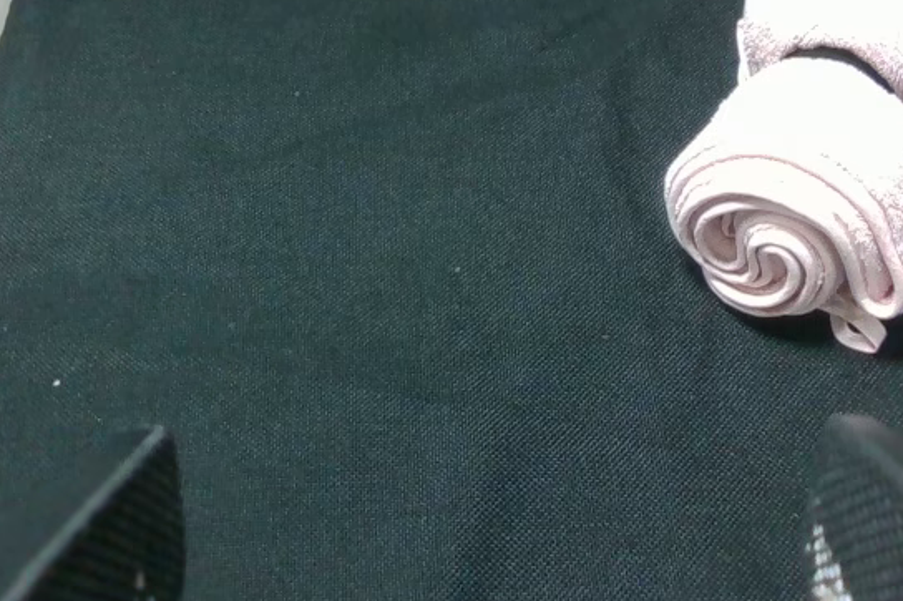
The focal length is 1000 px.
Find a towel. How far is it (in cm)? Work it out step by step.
Pixel: (800, 216)
Endpoints: (737, 308), (892, 95)
Size in the image = sqrt((892 - 737)^2 + (308 - 95)^2) = 263 px
True size ≈ 10.2 cm
Distance from the camera = focal length * true size / size in the image = 1000 * 10.2 / 263 = 38.8 cm
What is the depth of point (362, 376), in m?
0.408
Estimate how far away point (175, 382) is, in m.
0.407
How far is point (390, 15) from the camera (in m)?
0.525
